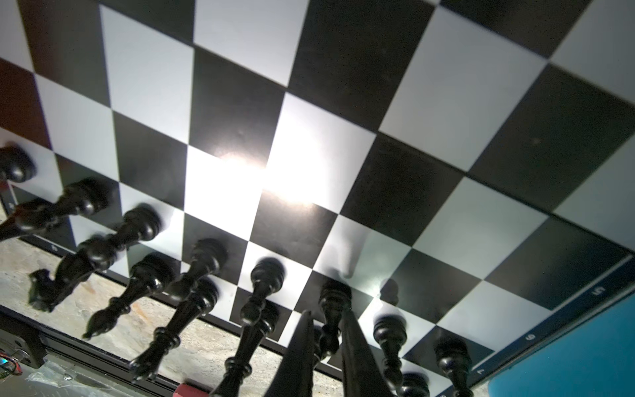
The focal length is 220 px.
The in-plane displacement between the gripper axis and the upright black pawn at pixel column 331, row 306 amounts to 0.4 centimeters to the right and 0.0 centimeters up.
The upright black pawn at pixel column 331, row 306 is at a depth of 10.1 centimeters.
